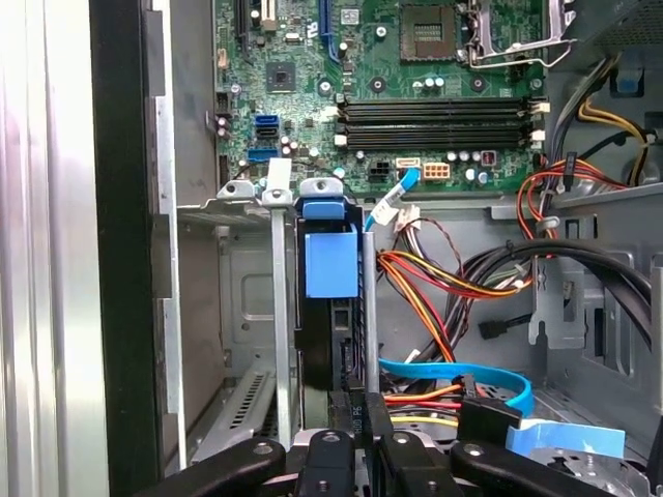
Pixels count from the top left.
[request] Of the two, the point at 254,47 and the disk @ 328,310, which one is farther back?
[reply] point at 254,47
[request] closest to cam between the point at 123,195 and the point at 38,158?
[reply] point at 123,195
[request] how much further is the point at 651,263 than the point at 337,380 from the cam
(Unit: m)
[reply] 0.037
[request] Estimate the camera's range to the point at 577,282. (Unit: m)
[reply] 0.269
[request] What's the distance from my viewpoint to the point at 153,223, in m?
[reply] 0.155
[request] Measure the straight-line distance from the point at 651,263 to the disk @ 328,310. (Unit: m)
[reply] 0.173
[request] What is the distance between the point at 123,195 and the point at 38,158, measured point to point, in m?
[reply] 0.239
